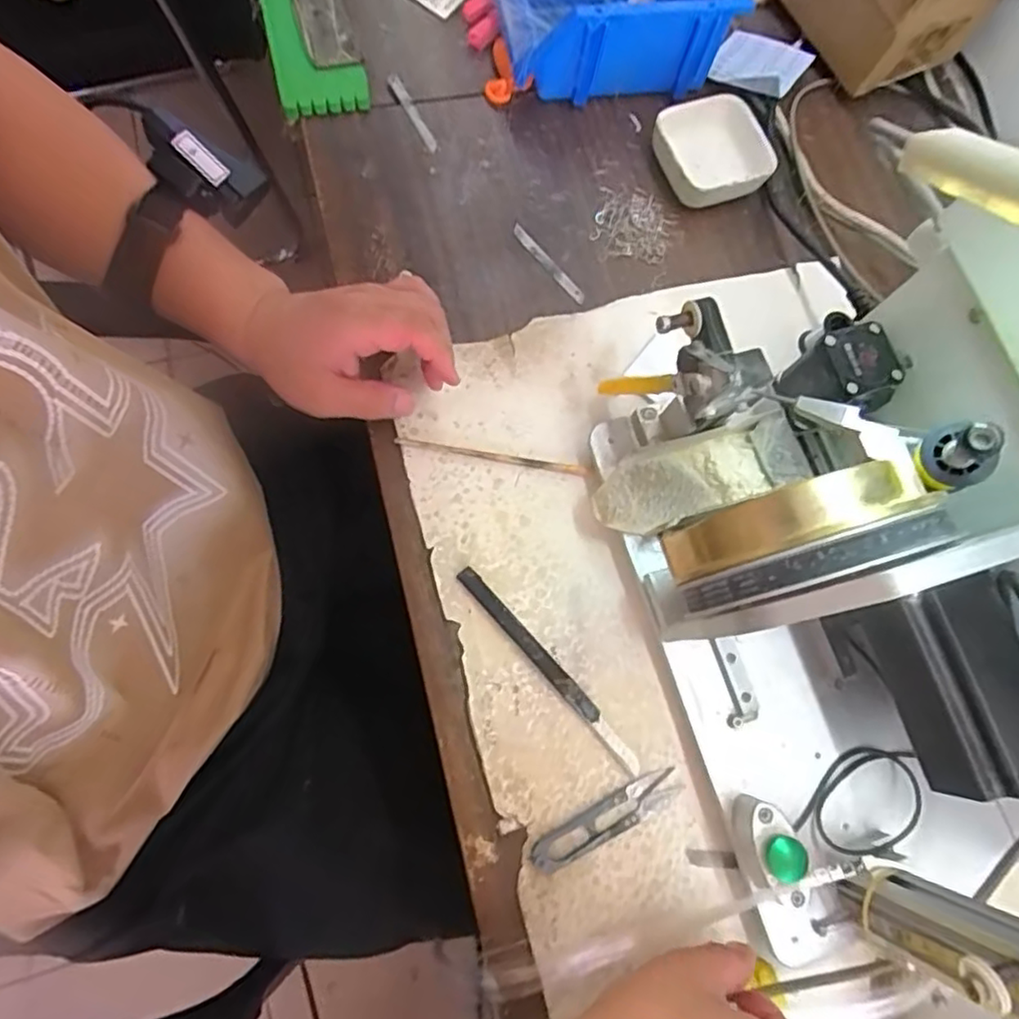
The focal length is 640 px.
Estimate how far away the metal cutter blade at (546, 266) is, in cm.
50.5
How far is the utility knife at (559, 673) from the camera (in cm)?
41.9
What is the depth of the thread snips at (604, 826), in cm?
39.6
